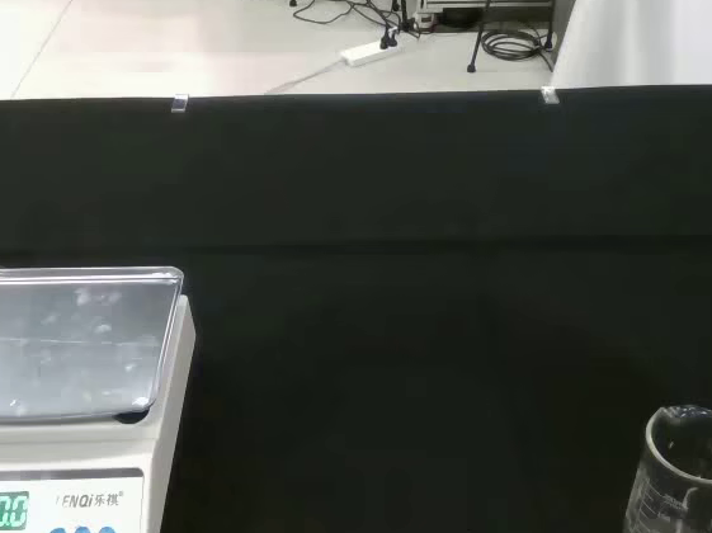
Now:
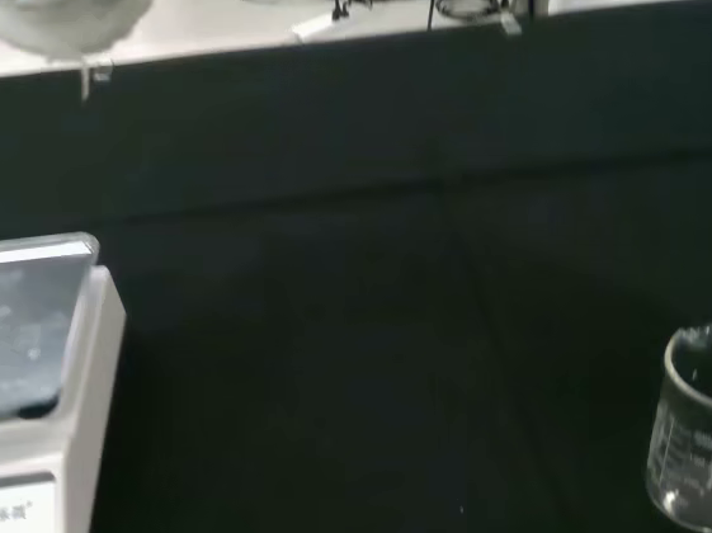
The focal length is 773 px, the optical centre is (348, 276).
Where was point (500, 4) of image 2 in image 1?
[544, 46]
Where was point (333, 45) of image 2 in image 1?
[387, 100]
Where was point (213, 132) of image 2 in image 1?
[276, 174]
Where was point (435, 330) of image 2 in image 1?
[459, 378]
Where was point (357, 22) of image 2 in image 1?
[403, 51]
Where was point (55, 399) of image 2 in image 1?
[147, 408]
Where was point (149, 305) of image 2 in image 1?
[214, 328]
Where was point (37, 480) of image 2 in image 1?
[128, 474]
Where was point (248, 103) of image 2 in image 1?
[308, 149]
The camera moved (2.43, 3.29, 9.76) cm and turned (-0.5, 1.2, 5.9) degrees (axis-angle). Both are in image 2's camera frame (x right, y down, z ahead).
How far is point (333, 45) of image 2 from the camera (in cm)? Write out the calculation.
In image 1: (387, 100)
Lens distortion: small
With the camera's turn undone = (387, 100) rotated by (0.5, -1.2, -5.9) degrees = (352, 91)
Shift in y = 91 − 45 = 46 px
Pixels from centre = 91 − 276 = -185 px
Depth = (focal length × move down − pixels from centre × move ahead) / shift = (773 × 3.29 − (-185) × 9.76) / 46 = (2543.17 − (-1805.6)) / 46 = 4348.77 / 46 = 94.5 cm
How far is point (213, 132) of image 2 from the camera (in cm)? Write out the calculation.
In image 1: (276, 174)
Lens distortion: small
With the camera's turn undone = (276, 174) rotated by (0.5, -1.2, -5.9) degrees = (249, 176)
Shift in y = 176 − 132 = 44 px
Pixels from centre = 176 − 276 = -100 px
Depth = (focal length × move down − pixels from centre × move ahead) / shift = (773 × 3.29 − (-100) × 9.76) / 44 = (2543.17 − (-976)) / 44 = 3519.17 / 44 = 80.0 cm
